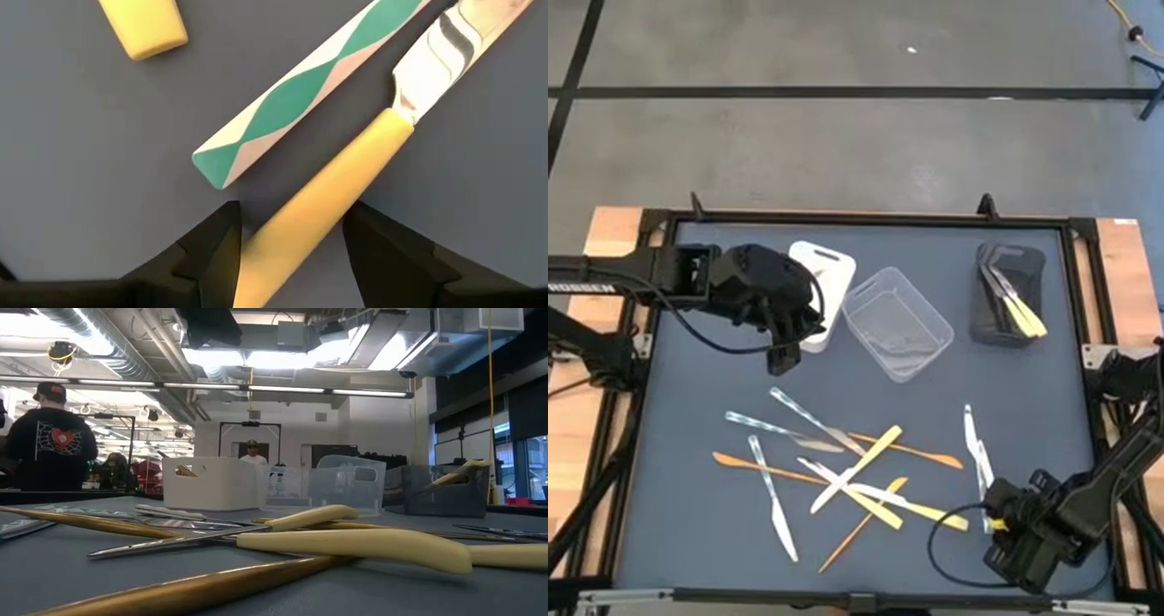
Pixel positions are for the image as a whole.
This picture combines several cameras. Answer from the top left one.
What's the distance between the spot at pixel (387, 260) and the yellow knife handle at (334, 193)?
About 22mm.
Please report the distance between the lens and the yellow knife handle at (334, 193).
About 91mm from the camera.
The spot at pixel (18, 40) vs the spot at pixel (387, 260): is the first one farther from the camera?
yes
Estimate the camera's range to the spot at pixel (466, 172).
Roughly 96mm.
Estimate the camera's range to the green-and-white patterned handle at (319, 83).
Depth: 86mm.
